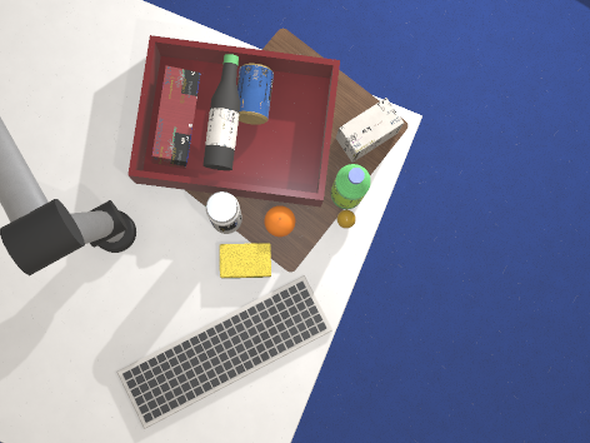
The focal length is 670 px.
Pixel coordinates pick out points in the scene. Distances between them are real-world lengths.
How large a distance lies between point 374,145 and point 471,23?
1184 mm

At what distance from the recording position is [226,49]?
4.655ft

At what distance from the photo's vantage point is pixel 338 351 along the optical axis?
2192 mm

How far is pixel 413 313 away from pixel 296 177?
3.110ft

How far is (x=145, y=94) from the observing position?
4.584ft

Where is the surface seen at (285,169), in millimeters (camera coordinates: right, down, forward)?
(-20, -112, 1455)

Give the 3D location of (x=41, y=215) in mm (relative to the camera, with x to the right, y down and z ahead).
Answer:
(-295, -6, 786)

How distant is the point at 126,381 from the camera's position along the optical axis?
136.2 centimetres

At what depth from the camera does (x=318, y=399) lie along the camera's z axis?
7.101ft

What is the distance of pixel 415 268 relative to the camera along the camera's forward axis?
2245 mm

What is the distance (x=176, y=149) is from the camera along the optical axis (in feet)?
4.536

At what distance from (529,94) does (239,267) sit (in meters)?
1.444

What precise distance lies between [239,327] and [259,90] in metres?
0.491

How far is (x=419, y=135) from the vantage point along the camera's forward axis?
7.613 feet

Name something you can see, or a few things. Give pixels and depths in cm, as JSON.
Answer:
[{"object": "box", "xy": [369, 129], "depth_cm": 139.9}, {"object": "can", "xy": [254, 93], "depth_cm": 140.4}, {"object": "bottle", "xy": [223, 119], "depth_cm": 135.7}, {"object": "keyboard", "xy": [224, 352], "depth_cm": 137.8}]
